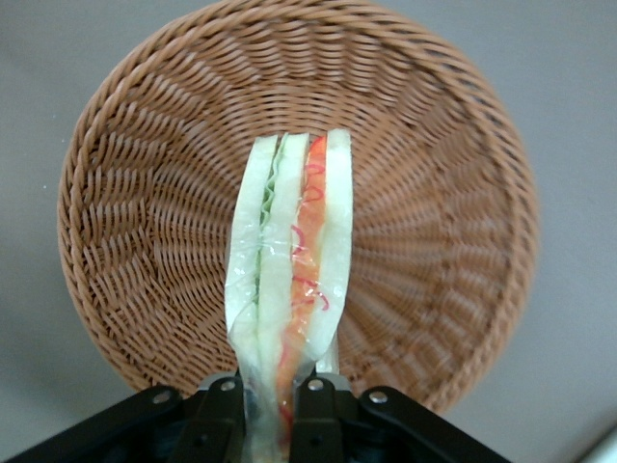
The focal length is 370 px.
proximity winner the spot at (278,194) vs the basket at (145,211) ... the spot at (278,194)
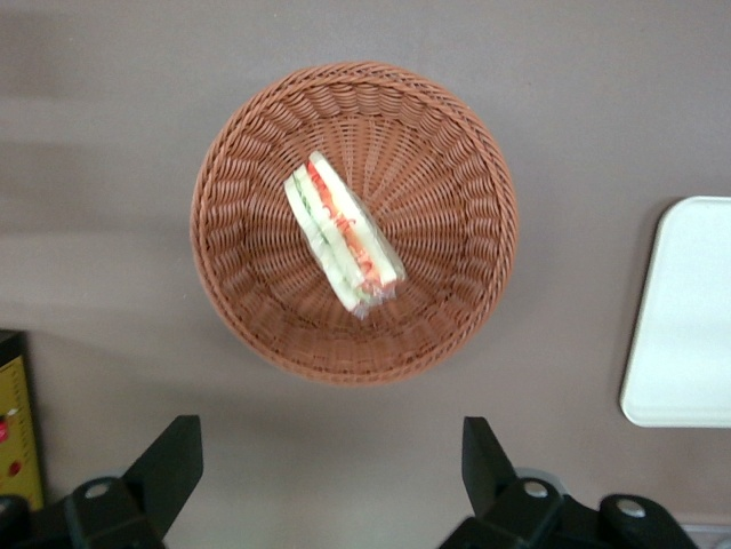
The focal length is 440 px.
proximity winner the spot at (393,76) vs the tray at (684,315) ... the spot at (393,76)
